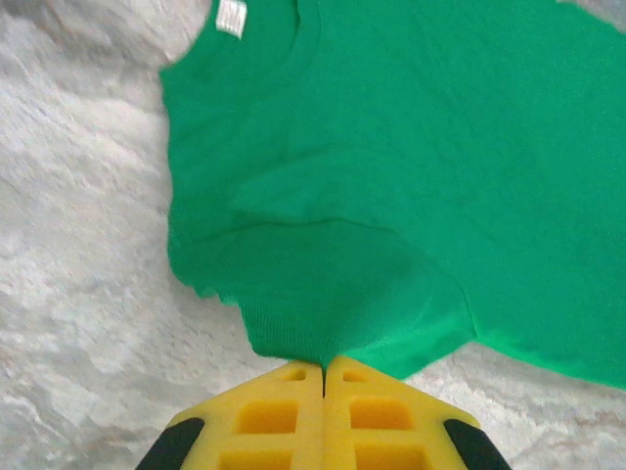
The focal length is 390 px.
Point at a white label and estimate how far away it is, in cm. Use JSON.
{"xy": [231, 23], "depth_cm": 30.4}
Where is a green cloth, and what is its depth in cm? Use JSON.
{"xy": [398, 171], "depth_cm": 31.8}
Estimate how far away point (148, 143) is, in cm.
26.1
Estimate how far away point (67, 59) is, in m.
0.257
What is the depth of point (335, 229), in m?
0.279
